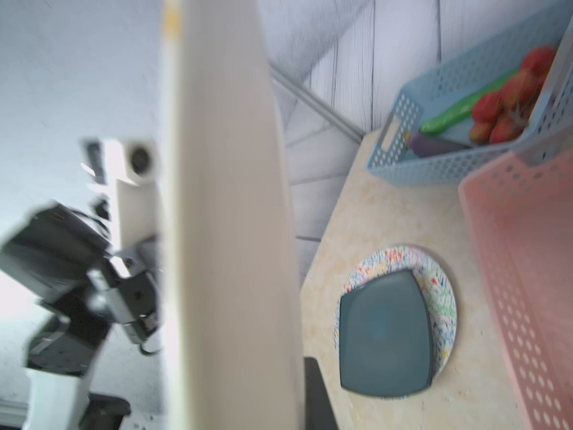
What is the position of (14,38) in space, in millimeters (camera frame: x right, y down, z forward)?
(-536, -324, 475)

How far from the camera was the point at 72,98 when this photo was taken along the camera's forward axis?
0.514 m

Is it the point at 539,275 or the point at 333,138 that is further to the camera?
the point at 333,138

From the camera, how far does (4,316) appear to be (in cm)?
47.2

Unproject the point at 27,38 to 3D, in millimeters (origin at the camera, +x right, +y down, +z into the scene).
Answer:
(-519, -328, 483)

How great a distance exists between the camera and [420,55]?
19.99 inches

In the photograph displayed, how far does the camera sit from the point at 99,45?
533mm

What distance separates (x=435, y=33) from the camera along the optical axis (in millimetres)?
464

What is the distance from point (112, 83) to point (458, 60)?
70.6cm

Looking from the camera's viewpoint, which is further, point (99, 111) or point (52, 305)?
point (99, 111)

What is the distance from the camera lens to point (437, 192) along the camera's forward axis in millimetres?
451

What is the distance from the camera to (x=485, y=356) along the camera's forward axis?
293 millimetres

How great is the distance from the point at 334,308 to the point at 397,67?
0.521 metres

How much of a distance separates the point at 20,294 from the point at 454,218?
2.792 ft

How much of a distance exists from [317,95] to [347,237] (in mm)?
404

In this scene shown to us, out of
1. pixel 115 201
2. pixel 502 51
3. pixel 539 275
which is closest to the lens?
pixel 115 201

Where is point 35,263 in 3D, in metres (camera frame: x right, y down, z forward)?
(-0.224, 0.041, 0.206)

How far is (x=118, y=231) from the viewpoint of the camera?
0.174 m

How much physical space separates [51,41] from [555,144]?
2.783 feet

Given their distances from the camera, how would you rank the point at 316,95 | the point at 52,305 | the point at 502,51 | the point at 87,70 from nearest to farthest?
the point at 52,305
the point at 502,51
the point at 87,70
the point at 316,95

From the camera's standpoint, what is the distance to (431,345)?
33.1 cm

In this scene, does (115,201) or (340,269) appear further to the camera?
(340,269)

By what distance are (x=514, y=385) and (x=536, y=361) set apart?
55 mm
